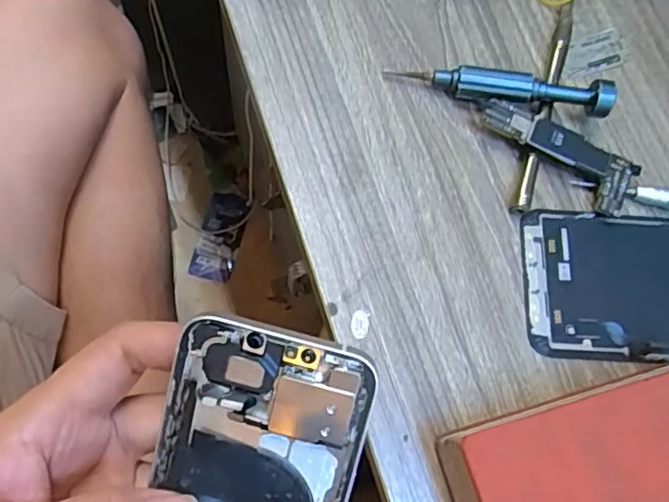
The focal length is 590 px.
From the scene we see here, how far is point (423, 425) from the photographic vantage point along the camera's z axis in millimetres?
244

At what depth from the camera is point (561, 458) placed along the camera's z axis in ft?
0.665

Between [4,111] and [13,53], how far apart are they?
0.038 metres

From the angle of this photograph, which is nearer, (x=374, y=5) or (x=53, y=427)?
(x=53, y=427)

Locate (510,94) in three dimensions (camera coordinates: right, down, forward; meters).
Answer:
(0.083, -0.074, 0.279)

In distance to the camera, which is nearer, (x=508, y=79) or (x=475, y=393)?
(x=475, y=393)

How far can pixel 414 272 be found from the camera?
0.264 m

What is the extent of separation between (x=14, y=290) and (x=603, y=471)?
0.356m

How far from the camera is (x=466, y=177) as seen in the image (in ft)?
0.919

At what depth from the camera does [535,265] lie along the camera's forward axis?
267 mm

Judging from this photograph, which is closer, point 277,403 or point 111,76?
point 277,403

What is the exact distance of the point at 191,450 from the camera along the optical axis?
0.219 m

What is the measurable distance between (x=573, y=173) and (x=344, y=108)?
0.114 meters

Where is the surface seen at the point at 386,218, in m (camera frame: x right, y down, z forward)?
(0.024, -0.015, 0.270)

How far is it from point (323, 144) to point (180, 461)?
0.491 feet

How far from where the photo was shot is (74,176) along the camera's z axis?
399mm

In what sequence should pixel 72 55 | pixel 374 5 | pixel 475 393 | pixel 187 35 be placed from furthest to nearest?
1. pixel 187 35
2. pixel 72 55
3. pixel 374 5
4. pixel 475 393

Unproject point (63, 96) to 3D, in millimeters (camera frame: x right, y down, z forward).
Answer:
(-175, -100, 384)

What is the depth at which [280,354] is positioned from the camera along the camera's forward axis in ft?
0.678

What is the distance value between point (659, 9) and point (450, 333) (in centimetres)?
22.0

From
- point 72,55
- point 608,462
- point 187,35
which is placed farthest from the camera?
point 187,35

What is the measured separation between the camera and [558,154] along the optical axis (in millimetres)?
276

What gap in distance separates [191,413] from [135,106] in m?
0.285
